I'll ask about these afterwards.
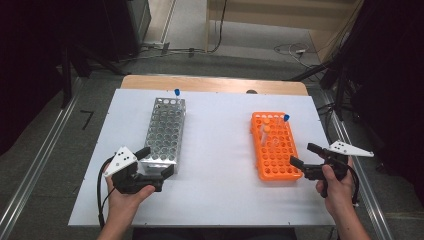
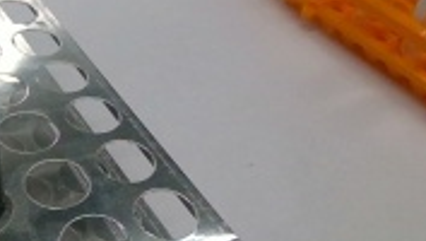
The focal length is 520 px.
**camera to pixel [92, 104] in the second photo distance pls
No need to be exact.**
~19 cm

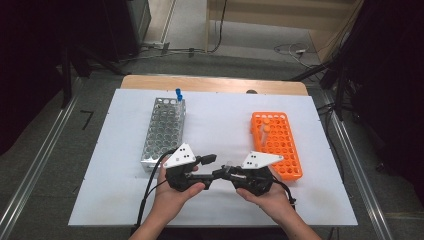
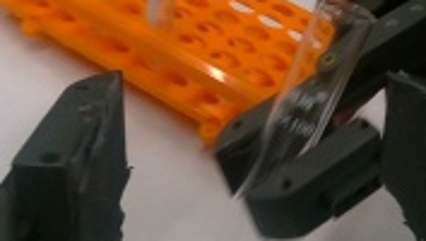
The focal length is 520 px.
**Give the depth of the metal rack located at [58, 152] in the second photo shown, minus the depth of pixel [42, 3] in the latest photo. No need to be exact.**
-18 cm

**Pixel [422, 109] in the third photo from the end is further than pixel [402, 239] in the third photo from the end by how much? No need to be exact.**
~10 cm

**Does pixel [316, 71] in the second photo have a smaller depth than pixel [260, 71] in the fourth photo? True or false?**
False

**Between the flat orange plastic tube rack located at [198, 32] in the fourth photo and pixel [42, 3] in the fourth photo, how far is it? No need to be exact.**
~11 cm

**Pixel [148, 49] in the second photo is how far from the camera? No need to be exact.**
~35 cm

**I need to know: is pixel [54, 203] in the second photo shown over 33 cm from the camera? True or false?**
False

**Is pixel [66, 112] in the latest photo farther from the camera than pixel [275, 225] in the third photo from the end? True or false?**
False

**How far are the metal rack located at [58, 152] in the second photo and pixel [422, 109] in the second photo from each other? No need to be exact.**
~29 cm

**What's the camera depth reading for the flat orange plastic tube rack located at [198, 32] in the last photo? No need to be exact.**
~31 cm

